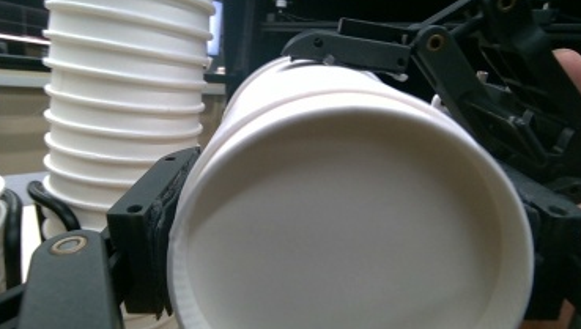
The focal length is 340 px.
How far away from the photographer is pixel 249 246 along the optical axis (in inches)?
2.89

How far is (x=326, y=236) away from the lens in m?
0.073

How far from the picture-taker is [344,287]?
0.249 feet

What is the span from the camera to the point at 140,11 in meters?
0.165

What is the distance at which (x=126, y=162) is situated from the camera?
0.178 m

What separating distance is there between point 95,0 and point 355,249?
16.7 centimetres

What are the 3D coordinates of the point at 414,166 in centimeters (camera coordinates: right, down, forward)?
(2.6, 0.0, 7.0)

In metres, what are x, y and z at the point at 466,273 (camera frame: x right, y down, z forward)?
(0.039, 0.024, 0.075)

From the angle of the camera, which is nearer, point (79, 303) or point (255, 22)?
point (79, 303)

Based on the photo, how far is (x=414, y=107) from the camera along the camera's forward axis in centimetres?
6.9

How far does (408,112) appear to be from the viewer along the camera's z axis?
66mm

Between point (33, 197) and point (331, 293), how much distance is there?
188 millimetres

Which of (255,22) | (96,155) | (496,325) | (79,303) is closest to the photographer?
(79,303)

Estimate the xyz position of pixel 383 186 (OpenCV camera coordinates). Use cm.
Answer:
(1.9, 0.5, 7.2)

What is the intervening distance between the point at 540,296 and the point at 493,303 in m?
0.012

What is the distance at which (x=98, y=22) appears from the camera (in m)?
0.162

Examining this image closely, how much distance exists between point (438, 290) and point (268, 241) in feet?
0.129

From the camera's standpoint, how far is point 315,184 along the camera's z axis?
0.071 meters

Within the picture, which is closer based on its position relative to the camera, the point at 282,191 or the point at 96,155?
the point at 282,191

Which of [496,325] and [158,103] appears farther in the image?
[158,103]

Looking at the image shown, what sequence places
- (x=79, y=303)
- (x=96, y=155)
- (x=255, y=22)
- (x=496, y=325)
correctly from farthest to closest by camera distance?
(x=255, y=22)
(x=96, y=155)
(x=496, y=325)
(x=79, y=303)

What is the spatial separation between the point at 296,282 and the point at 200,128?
0.157 metres

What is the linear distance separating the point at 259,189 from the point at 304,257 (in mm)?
18
